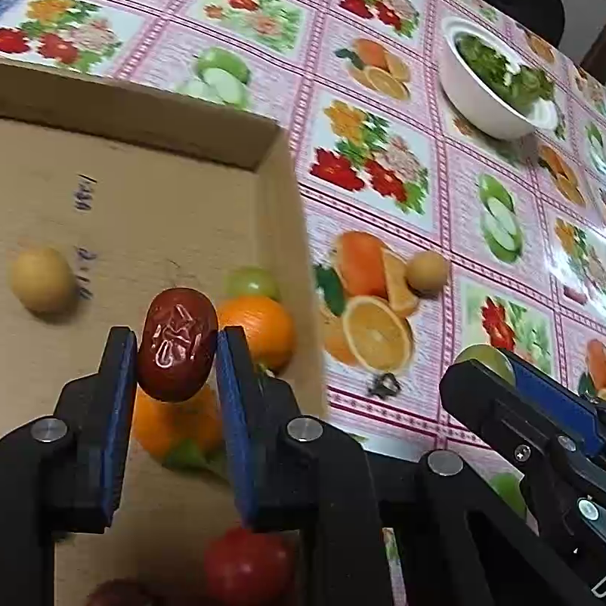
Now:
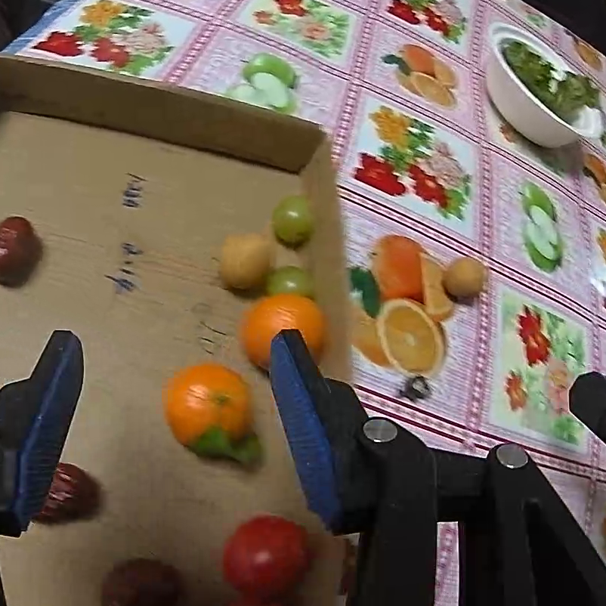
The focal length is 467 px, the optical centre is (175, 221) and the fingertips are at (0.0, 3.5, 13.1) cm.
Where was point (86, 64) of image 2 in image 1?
[33, 61]
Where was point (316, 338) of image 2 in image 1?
[284, 340]
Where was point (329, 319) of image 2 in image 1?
[295, 320]
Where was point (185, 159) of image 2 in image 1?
[137, 158]
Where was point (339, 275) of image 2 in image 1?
[304, 275]
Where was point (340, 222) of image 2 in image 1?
[302, 221]
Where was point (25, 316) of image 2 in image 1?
out of view
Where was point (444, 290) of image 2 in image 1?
[407, 285]
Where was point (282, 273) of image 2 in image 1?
[245, 275]
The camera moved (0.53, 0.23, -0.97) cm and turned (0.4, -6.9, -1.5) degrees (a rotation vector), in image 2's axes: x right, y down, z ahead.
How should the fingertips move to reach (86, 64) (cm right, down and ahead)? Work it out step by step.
Same point in image 1: (33, 61)
Lens distortion: too large to triangulate
Estimated depth: about 31.1 cm
Right of the camera: about -6.2 cm
Down from the camera: about -11.0 cm
From the fingertips = (right, down, depth) - fingertips = (-6.2, -11.0, 31.1) - (0.0, 3.5, 13.1) = (-6.2, -14.5, 18.0) cm
Would the fingertips close on that exact spot? no
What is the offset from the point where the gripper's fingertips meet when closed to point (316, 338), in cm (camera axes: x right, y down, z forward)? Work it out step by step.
Same point in image 1: (284, 340)
Lens distortion: too large to triangulate
Estimated depth: about 18.2 cm
Right of the camera: about 5.8 cm
Down from the camera: about 4.8 cm
From the fingertips = (right, down, depth) - fingertips = (5.8, 4.8, 18.2) - (0.0, 3.5, 13.1) = (5.8, 1.3, 5.1) cm
Would the fingertips close on that exact spot? no
